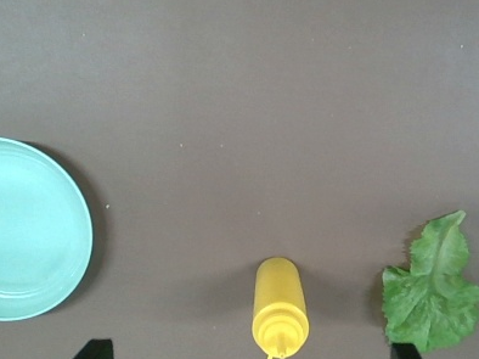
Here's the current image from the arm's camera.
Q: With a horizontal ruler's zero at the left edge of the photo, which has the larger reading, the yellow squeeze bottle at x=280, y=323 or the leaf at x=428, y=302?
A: The leaf
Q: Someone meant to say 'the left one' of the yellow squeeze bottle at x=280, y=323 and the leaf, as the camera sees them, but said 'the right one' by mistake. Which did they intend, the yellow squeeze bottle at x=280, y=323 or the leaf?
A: The yellow squeeze bottle
